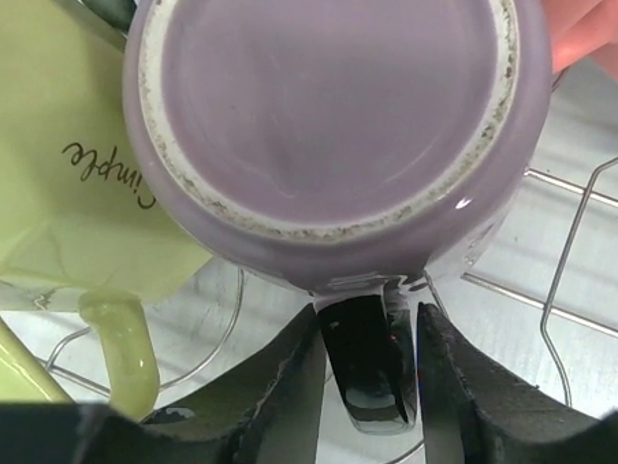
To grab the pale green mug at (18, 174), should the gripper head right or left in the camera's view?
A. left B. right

A. left

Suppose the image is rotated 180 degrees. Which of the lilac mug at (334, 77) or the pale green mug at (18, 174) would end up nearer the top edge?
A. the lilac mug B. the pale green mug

B. the pale green mug

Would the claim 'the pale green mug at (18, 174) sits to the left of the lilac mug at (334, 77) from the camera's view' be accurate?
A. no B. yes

B. yes

